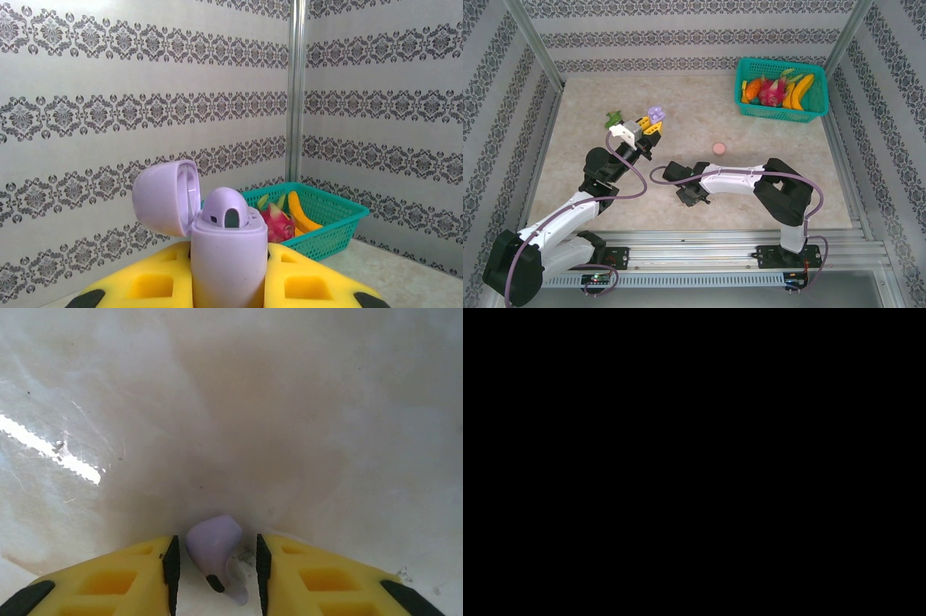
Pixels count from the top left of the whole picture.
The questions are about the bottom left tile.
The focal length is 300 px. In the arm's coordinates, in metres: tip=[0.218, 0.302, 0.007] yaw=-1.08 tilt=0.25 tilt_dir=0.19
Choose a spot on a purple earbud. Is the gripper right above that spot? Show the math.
Purple earbud: at (211, 542)
Spot straight below the gripper: (219, 548)
Offset right in the picture ≈ -0.003 m
Offset up in the picture ≈ 0.005 m
Picture right, in the arm's axes = (cos(yaw), sin(yaw)) = (cos(-1.08), sin(-1.08)) = (0.471, -0.882)
Picture up, in the arm's axes = (-sin(yaw), cos(yaw)) = (0.882, 0.471)
Move = offset right × picture right + offset up × picture up = -0.003 × (0.471, -0.882) + 0.005 × (0.882, 0.471) = (0.003, 0.005) m
New position = tip + move = (0.218, 0.302) + (0.003, 0.005) = (0.221, 0.307) m
Distance to move = √(0.003² + 0.005²) = 0.006 m
Lined up (within 0.02 m)? 0.006 < 0.02, so yes
